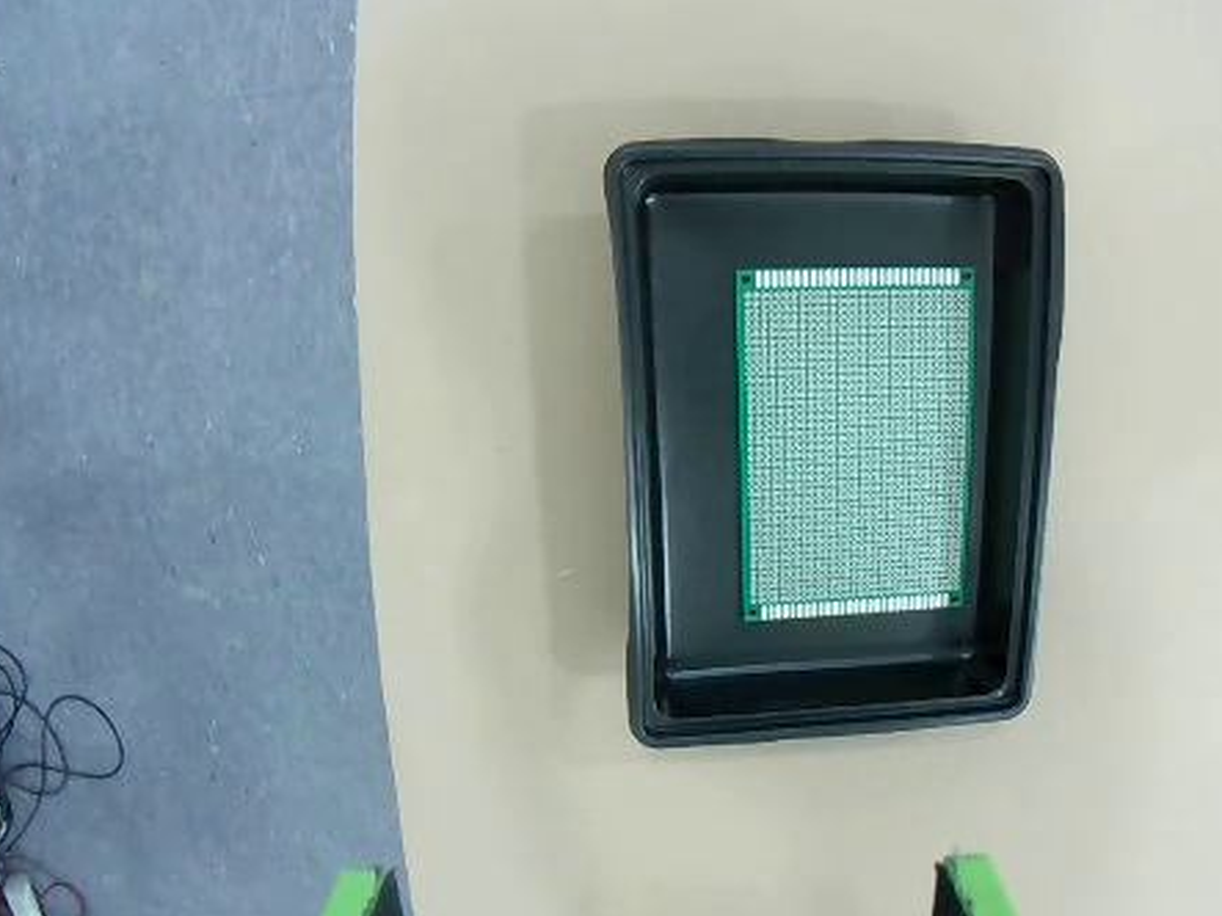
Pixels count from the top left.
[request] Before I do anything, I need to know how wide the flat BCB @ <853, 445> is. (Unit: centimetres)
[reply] 8.1 centimetres
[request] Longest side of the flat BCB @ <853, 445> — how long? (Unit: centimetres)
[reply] 11.8 centimetres
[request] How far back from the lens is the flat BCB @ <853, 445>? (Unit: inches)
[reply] 12.8 inches
